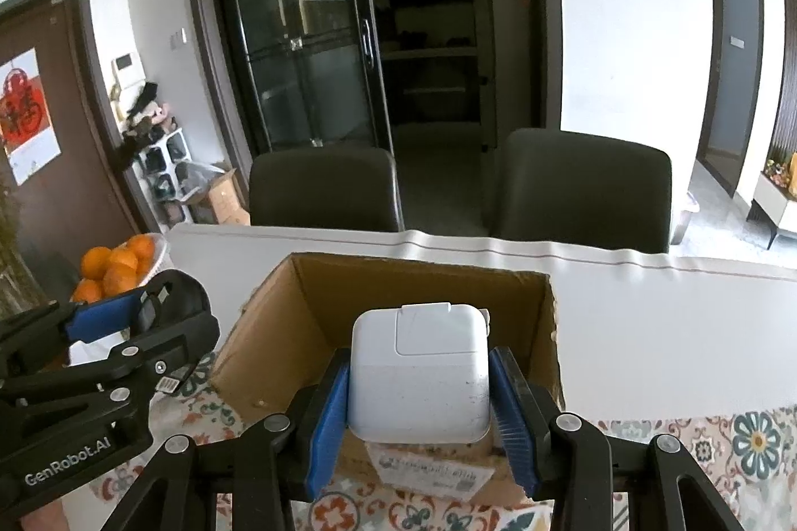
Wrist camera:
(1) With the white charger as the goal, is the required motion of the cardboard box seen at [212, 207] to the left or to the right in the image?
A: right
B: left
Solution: A
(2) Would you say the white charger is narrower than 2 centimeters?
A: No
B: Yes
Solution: A
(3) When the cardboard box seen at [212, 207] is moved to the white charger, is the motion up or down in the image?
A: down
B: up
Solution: A
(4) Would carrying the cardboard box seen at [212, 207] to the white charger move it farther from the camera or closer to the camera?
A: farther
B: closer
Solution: B
